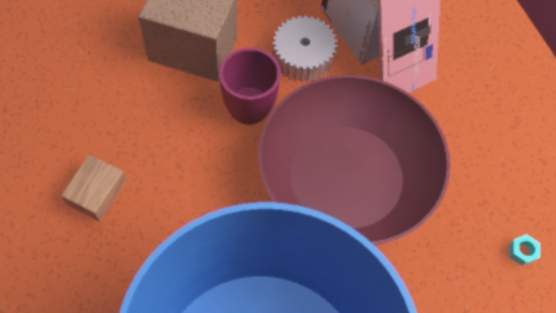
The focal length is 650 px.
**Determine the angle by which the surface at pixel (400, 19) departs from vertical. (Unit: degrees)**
roughly 23°

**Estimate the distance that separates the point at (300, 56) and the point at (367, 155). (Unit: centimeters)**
roughly 10.3 centimetres

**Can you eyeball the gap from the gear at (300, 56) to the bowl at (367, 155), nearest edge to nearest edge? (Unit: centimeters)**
roughly 2.9 centimetres

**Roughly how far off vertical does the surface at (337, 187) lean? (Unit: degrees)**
roughly 90°

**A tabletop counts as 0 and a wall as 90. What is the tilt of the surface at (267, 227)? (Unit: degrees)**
roughly 88°

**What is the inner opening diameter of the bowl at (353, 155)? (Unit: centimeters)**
roughly 13.9 centimetres

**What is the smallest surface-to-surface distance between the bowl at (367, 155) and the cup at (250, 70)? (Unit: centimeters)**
roughly 0.7 centimetres

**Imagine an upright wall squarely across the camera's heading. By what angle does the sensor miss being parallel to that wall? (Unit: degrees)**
roughly 62°

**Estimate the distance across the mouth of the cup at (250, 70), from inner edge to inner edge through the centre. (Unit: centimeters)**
roughly 4.3 centimetres

